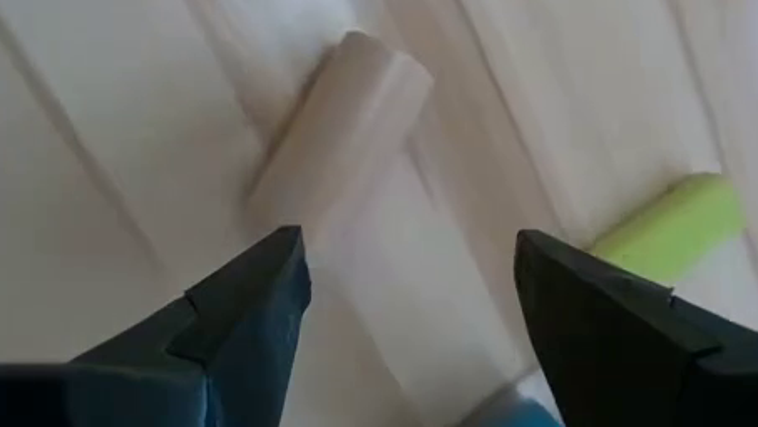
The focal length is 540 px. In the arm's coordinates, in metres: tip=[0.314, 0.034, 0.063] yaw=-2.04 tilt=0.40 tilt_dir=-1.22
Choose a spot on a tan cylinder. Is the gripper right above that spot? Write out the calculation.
Tan cylinder: pixel (340, 133)
Spot straight below the gripper: (353, 205)
Error right in the picture ≈ -0.005 m
Error up in the picture ≈ 0.021 m
Picture right, in the arm's axes = (cos(yaw), sin(yaw)) = (cos(-2.04), sin(-2.04)) = (-0.452, -0.892)
Picture up, in the arm's axes = (-sin(yaw), cos(yaw)) = (0.892, -0.452)
Move = error right * picture right + error up * picture up = -0.005 * (-0.452, -0.892) + 0.021 * (0.892, -0.452) = (0.021, -0.005) m
Goal = tip + move = (0.314, 0.034) + (0.021, -0.005) = (0.335, 0.029) m
Length of the move = sqrt(0.021^2 + (-0.005)^2) = 0.022 m
Lined up (within 0.02 m)? 0.022 >= 0.02, so no
